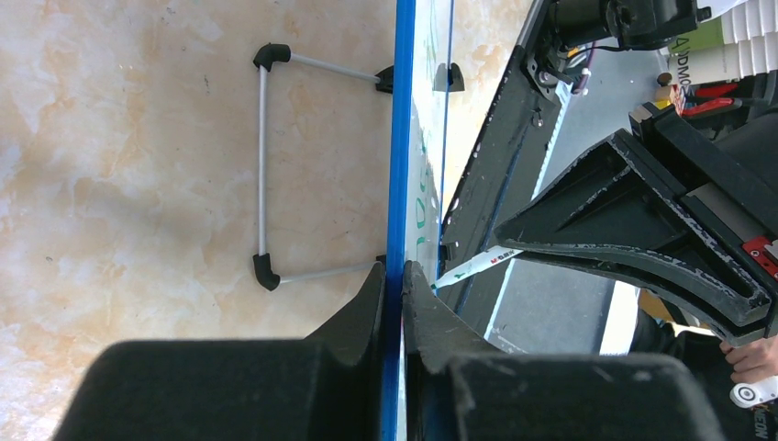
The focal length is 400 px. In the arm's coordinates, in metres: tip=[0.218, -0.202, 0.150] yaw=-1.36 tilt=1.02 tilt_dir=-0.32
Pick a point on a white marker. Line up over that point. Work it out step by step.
White marker: at (498, 254)
Going straight down, the gripper lands at: (258, 243)
Offset right in the image ≈ 0.101 m
Offset up in the image ≈ -0.004 m
Image right, in the arm's axes = (cos(yaw), sin(yaw)) = (cos(-1.36), sin(-1.36)) = (0.209, -0.978)
Image up, in the arm's axes = (-sin(yaw), cos(yaw)) = (0.978, 0.209)
Move = offset right * image right + offset up * image up = 0.101 * (0.209, -0.978) + (-0.004) * (0.978, 0.209) = (0.017, -0.100) m
Target = tip + move = (0.218, -0.202) + (0.017, -0.100) = (0.235, -0.302) m
Length of the move = sqrt(0.017^2 + (-0.100)^2) = 0.101 m
Already lined up (within 0.02 m)? 0.101 >= 0.02, so no
